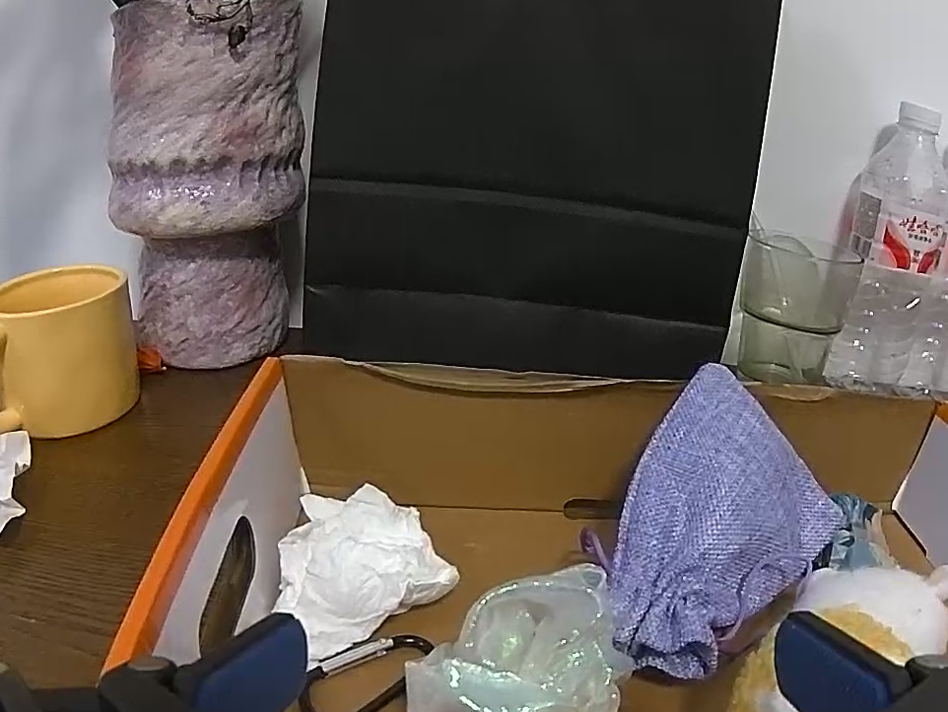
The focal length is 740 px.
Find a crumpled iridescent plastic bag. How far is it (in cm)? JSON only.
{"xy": [512, 710], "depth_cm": 17.7}
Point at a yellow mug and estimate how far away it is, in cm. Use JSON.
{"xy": [54, 365], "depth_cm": 33.6}
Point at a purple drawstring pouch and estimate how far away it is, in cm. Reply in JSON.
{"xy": [710, 542], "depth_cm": 26.2}
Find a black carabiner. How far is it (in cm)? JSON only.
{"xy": [360, 685], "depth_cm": 23.8}
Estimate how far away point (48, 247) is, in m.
0.513
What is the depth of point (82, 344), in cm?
34.4
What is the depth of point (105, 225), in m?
0.507
